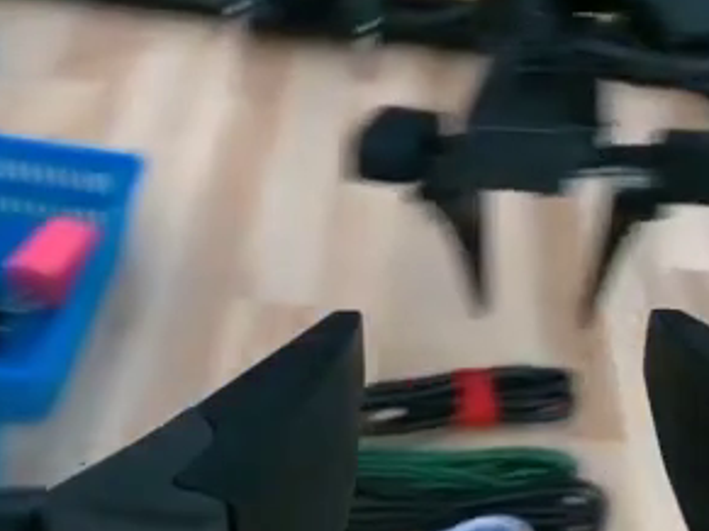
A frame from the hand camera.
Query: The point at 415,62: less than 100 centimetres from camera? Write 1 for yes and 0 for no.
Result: 1
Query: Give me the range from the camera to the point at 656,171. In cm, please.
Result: It's 34.5 centimetres away.
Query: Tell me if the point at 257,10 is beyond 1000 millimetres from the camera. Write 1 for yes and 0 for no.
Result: 0
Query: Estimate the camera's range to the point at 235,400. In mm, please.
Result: The point at 235,400 sits about 79 millimetres away.
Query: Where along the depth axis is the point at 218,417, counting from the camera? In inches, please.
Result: About 3.0 inches from the camera.
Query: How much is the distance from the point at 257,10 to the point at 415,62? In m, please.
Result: Straight line: 0.137 metres.
